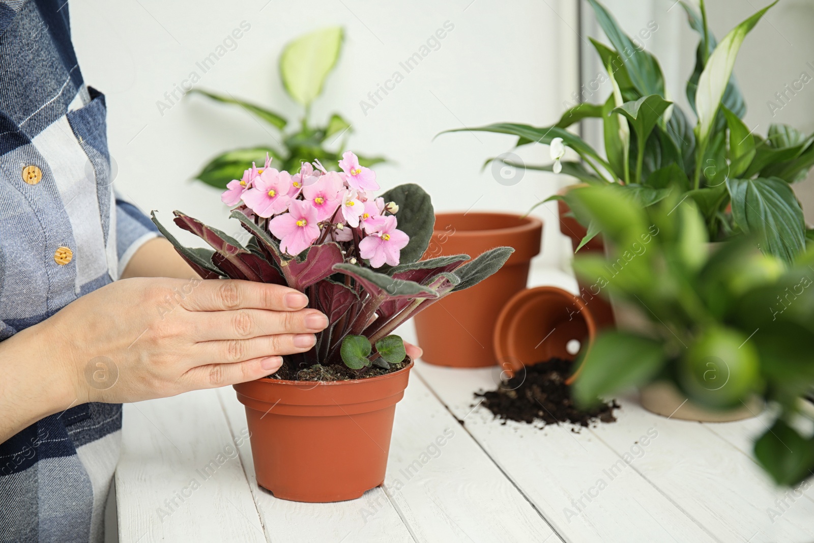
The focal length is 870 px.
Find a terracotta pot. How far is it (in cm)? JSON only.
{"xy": [321, 434], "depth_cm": 60.7}
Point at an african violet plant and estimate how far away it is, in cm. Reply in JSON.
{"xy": [336, 254], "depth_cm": 55.4}
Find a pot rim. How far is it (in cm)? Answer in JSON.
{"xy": [333, 382], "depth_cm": 58.9}
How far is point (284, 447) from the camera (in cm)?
61.3
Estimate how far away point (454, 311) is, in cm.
89.9
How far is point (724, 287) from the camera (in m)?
0.28
